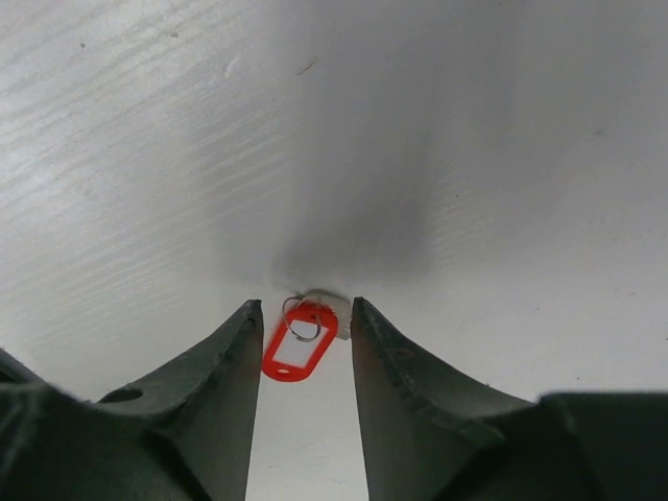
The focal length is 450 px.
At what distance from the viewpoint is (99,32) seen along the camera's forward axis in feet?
0.36

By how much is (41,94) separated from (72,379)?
0.13m

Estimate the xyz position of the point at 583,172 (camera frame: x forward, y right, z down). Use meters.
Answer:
(0.138, 0.074, -0.023)

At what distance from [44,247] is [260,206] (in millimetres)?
79

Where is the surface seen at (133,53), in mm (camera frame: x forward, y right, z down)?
(113, -52, -51)

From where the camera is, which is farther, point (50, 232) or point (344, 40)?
point (50, 232)

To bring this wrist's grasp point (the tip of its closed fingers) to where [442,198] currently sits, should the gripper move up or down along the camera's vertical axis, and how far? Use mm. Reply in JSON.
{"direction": "up", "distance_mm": 35}

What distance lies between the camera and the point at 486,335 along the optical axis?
181mm

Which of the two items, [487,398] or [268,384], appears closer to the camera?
[487,398]

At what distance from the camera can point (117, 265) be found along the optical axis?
0.16m

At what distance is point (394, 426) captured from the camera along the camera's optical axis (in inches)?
2.85

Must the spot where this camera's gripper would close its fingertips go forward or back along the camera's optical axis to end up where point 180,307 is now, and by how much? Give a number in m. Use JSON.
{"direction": "forward", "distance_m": 0.020}

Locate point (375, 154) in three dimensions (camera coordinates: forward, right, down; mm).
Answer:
(132, 12, -28)

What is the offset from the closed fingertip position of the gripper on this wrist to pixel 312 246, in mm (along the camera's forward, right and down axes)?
(4, 2, -20)

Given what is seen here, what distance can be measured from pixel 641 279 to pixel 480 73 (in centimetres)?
10.1

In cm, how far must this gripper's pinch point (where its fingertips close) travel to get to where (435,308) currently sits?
5.2

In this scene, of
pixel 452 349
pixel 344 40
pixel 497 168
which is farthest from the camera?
pixel 452 349

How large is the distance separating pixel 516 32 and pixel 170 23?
0.09 m

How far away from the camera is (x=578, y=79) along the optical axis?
4.76 inches

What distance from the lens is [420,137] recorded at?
0.13 m

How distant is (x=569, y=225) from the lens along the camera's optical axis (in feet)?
0.49

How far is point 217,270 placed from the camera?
0.519ft

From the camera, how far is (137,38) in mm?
111

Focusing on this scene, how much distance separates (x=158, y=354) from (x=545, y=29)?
17.5 centimetres

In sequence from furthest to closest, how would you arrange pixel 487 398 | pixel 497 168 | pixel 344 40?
1. pixel 497 168
2. pixel 344 40
3. pixel 487 398

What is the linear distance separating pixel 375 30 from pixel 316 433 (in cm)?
18.4
